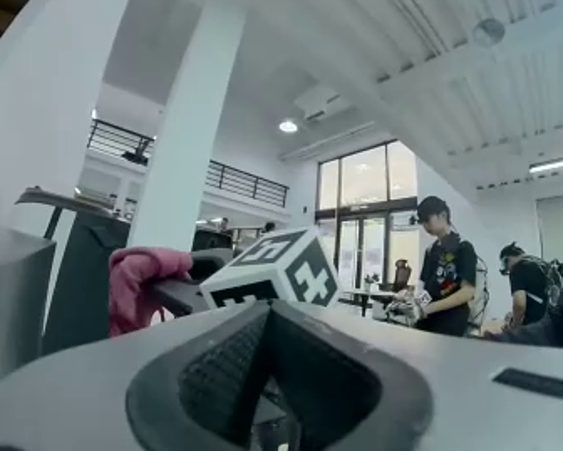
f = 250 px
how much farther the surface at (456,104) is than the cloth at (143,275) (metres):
1.89
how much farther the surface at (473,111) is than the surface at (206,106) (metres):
1.22
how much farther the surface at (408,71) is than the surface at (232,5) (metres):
0.76
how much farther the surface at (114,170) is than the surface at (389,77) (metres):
3.35
